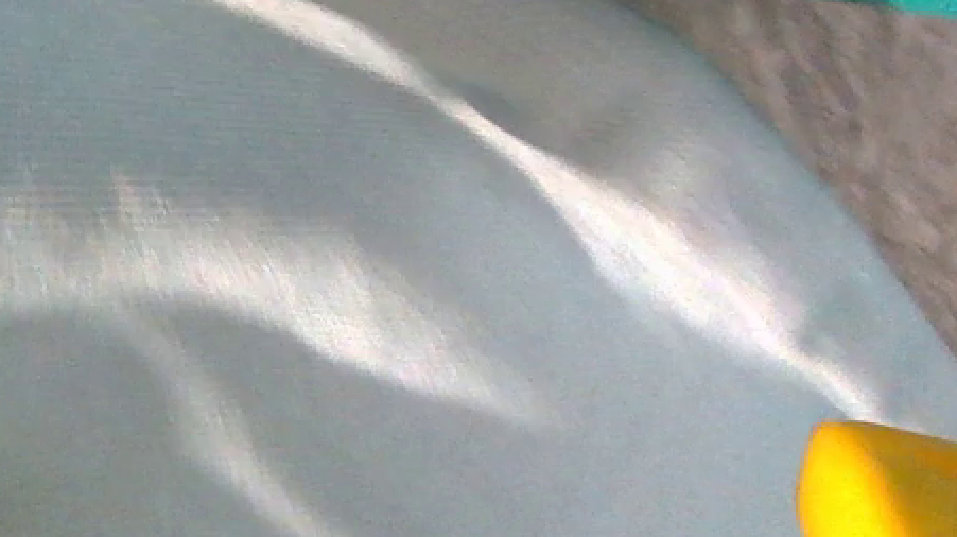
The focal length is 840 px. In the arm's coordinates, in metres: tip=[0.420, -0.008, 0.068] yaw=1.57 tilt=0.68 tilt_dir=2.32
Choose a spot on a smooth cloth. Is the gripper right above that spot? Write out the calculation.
Smooth cloth: at (361, 306)
Spot straight below the gripper: (217, 375)
Gap right in the picture ≈ 0.027 m
Gap up in the picture ≈ 0.009 m
Picture right, in the arm's axes = (cos(yaw), sin(yaw)) = (cos(1.57), sin(1.57)) = (0.001, 1.000)
Picture up, in the arm's axes = (-sin(yaw), cos(yaw)) = (-1.000, 0.001)
Move = gap right × picture right + gap up × picture up = 0.027 × (0.001, 1.000) + 0.009 × (-1.000, 0.001) = (-0.009, 0.027) m
New position = tip + move = (0.420, -0.008) + (-0.009, 0.027) = (0.411, 0.019) m
Length of the move = √((-0.009)² + 0.027²) = 0.028 m
Lined up (within 0.02 m)? 0.028 ≥ 0.02, so no
